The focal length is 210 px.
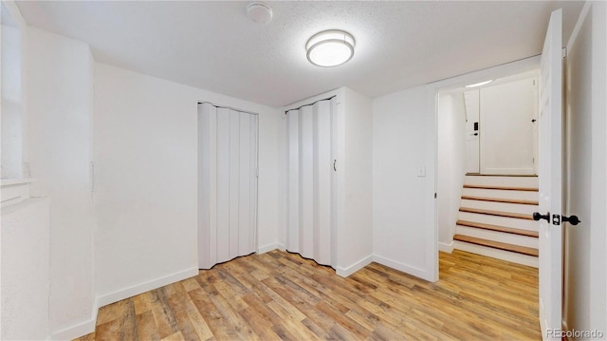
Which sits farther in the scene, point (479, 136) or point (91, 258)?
point (479, 136)

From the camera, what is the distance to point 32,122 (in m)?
1.46

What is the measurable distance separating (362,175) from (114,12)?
8.59 ft

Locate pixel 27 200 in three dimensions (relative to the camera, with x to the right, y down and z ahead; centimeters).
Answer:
(-165, 18, 128)

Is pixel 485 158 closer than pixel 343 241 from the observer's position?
No

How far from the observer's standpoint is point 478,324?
167 centimetres

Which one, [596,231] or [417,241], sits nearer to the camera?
[596,231]

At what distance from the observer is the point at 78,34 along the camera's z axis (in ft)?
5.03

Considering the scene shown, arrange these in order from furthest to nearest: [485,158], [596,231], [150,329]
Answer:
[485,158], [150,329], [596,231]

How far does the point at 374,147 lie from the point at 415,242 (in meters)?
1.27

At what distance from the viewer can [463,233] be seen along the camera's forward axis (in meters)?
3.34

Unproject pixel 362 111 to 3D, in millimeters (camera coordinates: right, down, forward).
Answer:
(764, -758, 2768)

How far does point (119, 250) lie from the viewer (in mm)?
2004

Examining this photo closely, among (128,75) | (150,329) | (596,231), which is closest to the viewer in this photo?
(596,231)

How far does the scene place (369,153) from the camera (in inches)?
113

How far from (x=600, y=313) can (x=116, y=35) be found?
3.21m

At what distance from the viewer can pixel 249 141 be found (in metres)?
3.07

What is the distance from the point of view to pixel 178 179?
237 centimetres

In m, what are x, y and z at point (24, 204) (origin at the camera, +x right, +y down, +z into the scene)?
(-1.51, 0.18, 1.16)

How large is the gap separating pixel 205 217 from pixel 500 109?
587 centimetres

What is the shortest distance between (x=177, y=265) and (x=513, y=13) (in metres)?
3.50

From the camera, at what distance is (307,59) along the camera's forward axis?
1.80 m

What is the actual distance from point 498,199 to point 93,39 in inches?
206
